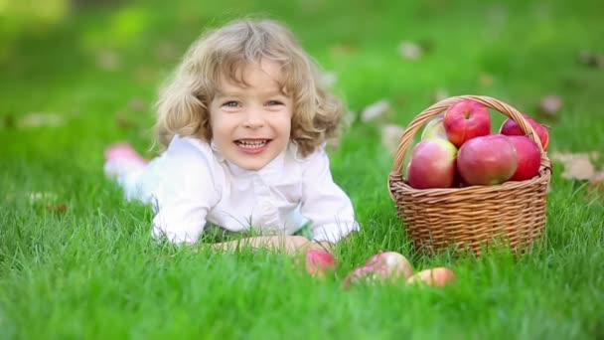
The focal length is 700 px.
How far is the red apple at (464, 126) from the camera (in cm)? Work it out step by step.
Edge pixels: (445, 130), (488, 111)
Actual size ≈ 15.9 cm
Size in pixels = sqrt((488 - 445)^2 + (130 - 111)^2) = 47 px
Depth = focal length * actual size / size in pixels = 700 * 15.9 / 47 = 236.8 cm
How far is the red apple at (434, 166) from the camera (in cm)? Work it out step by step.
Edge pixels: (432, 138), (432, 188)
Actual size ≈ 16.2 cm
Size in pixels = 188 - 138 = 50 px
Depth = focal length * actual size / size in pixels = 700 * 16.2 / 50 = 226.8 cm
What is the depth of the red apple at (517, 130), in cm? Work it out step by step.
Edge pixels: (503, 122), (549, 139)
Actual size ≈ 17.7 cm
Size in pixels = sqrt((549 - 503)^2 + (139 - 122)^2) = 49 px
Depth = focal length * actual size / size in pixels = 700 * 17.7 / 49 = 252.9 cm
